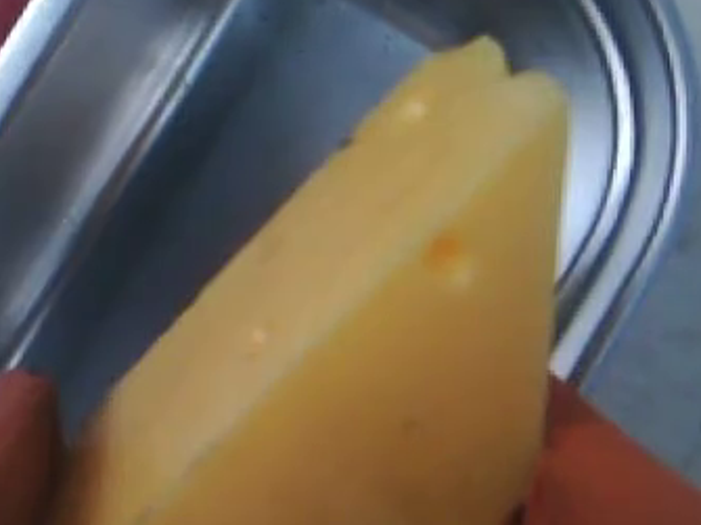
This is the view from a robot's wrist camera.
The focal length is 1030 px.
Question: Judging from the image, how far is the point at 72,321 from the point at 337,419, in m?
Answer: 0.124

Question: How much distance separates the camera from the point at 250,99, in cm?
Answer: 19.6

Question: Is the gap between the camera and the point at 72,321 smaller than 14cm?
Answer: No

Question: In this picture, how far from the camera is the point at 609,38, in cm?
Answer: 14.2

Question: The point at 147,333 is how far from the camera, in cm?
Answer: 19.8

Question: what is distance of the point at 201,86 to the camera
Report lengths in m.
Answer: 0.194

